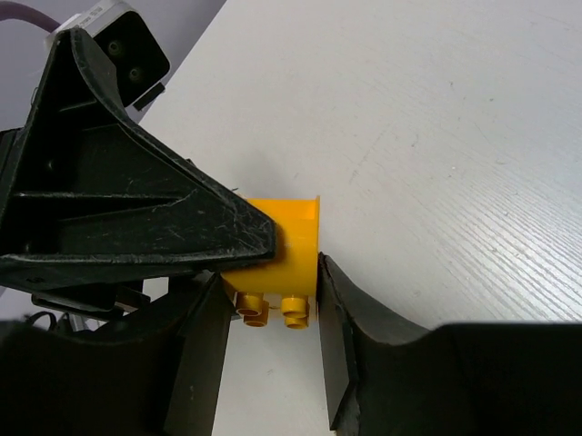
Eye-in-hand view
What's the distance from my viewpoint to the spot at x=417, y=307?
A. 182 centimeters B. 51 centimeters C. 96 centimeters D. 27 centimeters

D

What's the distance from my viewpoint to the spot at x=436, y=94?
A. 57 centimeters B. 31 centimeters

B

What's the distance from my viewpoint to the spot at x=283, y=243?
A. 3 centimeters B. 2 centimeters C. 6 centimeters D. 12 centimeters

D

